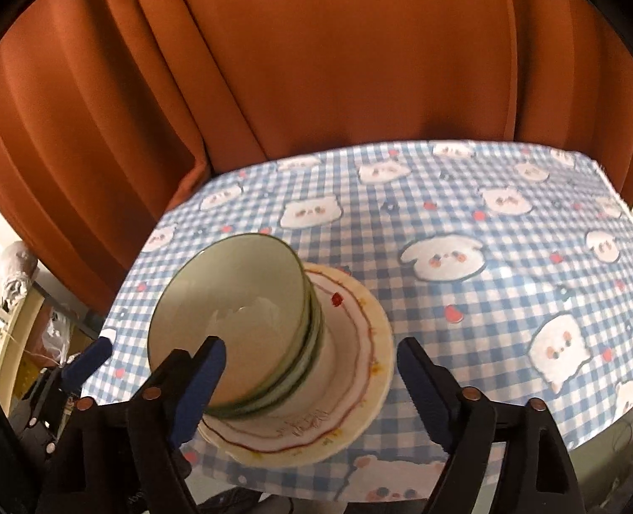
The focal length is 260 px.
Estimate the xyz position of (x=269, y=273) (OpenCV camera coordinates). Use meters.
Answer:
(-0.032, 0.011, 0.173)

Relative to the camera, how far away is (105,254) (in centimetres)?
67.2

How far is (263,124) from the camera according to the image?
0.494 metres

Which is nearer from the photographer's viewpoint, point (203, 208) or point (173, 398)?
point (173, 398)

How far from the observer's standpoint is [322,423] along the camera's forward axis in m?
0.160

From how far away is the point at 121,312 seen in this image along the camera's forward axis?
1.162 feet

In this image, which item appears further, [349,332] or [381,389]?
[349,332]

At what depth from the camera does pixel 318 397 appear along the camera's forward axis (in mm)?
175

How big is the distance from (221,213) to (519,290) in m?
0.503

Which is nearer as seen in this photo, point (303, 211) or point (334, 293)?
point (334, 293)

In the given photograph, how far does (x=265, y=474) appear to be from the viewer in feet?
0.566

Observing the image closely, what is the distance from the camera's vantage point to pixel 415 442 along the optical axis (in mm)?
171

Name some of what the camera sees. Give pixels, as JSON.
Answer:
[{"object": "bowls", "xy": [237, 320]}]

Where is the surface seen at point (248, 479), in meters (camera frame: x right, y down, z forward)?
(-0.064, 0.209, 0.170)

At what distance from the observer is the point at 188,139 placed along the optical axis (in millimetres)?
466

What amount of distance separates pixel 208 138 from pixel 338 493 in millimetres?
632

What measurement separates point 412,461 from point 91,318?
1873mm

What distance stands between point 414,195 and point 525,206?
20.5cm
